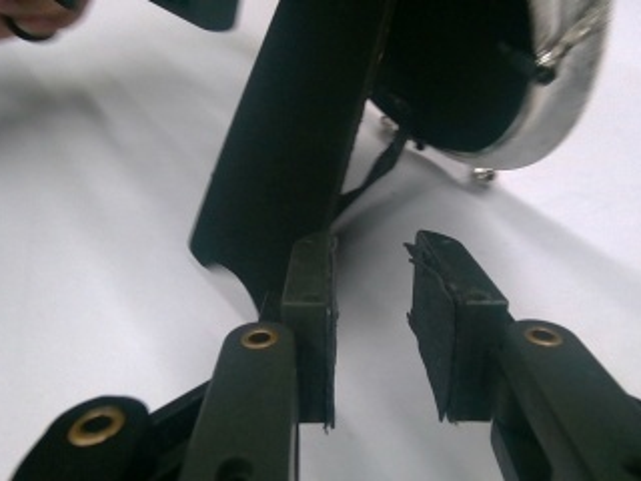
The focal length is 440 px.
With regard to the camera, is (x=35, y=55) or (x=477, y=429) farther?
(x=35, y=55)

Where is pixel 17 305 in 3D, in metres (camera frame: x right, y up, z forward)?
(-0.125, -0.027, 0.184)

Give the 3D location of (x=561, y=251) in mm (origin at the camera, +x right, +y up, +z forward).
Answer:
(101, -5, 177)

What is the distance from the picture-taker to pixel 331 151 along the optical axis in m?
0.128

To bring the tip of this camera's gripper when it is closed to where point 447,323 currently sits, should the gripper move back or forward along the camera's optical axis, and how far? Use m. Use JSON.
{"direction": "back", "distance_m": 0.039}

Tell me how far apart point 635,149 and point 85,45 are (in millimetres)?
351

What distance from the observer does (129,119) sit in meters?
0.256

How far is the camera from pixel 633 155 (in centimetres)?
20.7

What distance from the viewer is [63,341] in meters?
0.171

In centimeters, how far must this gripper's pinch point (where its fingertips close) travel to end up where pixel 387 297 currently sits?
6.3

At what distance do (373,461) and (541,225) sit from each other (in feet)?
0.397

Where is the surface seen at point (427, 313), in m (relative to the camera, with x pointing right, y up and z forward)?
(0.020, -0.014, 0.082)

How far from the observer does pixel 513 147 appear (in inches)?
5.49

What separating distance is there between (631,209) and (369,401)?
5.71 inches

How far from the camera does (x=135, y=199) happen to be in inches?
8.50

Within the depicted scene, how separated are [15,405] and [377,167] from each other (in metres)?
0.170

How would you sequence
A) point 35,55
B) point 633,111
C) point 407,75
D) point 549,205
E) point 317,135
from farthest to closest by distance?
point 35,55
point 633,111
point 549,205
point 407,75
point 317,135

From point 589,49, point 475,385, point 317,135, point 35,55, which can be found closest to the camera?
point 475,385

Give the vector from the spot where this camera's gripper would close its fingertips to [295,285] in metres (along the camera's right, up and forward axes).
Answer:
(-0.017, -0.002, -0.033)

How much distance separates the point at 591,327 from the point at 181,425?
15.2 cm

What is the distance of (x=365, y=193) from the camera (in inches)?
8.10

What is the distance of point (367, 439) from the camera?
0.140 m

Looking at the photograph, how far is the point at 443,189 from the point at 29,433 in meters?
0.189

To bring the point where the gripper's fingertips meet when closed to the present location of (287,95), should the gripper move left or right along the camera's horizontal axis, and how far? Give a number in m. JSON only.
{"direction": "left", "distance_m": 0.023}

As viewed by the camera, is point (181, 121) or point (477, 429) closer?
point (477, 429)

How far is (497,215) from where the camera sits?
192 mm

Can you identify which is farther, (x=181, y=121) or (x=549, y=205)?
(x=181, y=121)
